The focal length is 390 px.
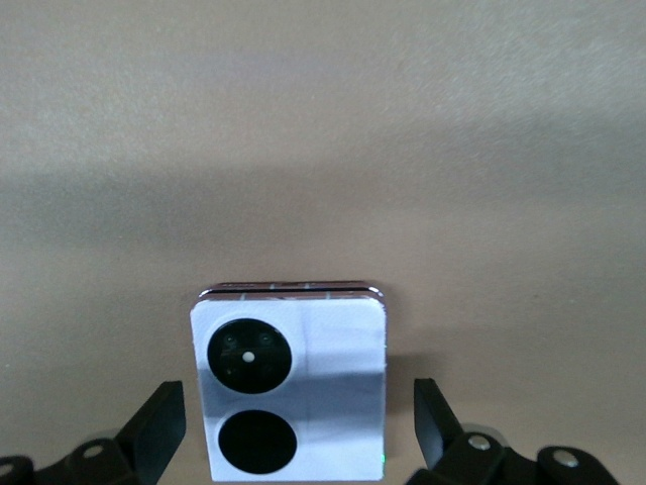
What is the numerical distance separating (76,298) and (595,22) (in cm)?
21.8

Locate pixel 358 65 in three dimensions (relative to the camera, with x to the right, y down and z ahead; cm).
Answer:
(1.2, -6.2, 13.5)

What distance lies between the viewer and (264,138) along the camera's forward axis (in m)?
0.142

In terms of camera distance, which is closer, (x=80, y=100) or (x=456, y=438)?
(x=456, y=438)

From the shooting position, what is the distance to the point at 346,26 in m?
0.132

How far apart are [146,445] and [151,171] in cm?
9.3

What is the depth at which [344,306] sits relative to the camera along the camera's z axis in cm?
14.0

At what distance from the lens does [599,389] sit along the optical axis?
0.164 m

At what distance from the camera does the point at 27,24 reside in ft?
0.440

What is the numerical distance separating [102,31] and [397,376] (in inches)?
6.73

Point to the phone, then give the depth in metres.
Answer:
(290,389), 0.147 metres

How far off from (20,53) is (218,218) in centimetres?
8.9

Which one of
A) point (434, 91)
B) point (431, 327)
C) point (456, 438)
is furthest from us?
point (431, 327)

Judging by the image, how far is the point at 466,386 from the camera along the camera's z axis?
16.5 centimetres

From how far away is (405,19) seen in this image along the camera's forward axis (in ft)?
0.429

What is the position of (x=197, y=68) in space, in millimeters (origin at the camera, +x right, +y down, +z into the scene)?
(-45, -62, 136)

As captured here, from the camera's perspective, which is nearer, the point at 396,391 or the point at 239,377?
the point at 239,377

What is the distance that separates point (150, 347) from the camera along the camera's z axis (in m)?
0.164
